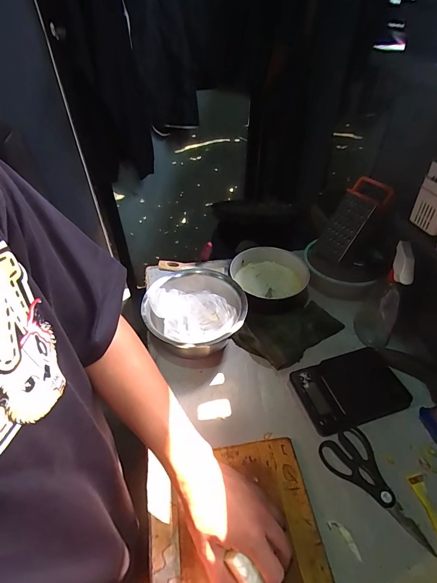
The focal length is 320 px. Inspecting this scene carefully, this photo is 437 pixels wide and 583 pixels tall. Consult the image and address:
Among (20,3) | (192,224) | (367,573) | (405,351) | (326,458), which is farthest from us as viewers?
(192,224)

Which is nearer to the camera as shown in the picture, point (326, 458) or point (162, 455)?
point (162, 455)

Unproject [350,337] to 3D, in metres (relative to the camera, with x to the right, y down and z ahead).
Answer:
(0.301, 0.104, 0.729)

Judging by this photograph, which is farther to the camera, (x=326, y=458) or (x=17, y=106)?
(x=17, y=106)

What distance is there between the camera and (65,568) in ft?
0.994

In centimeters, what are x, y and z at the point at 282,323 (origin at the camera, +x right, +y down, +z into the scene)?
(14.3, 7.0, 71.2)

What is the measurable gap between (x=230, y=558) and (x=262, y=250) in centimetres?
64.1

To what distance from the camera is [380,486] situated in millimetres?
509

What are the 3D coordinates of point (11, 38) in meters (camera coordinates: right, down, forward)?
(-0.833, -1.019, 1.282)

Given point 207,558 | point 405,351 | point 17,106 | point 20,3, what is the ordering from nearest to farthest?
point 207,558 → point 405,351 → point 20,3 → point 17,106

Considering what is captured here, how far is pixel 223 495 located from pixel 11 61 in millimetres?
1777

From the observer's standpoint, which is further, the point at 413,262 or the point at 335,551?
the point at 413,262

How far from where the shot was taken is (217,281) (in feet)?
2.457

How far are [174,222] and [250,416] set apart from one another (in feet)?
4.901

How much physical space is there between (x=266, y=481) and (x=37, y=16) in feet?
5.712

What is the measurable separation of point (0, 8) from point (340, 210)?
4.893ft

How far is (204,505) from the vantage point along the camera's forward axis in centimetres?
38.6

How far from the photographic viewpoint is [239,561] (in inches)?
14.35

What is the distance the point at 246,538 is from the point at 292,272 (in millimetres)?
596

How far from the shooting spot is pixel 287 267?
0.844 m

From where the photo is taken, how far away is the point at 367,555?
17.76 inches

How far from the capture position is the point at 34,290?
0.930 feet

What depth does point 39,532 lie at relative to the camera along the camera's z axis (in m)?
0.278
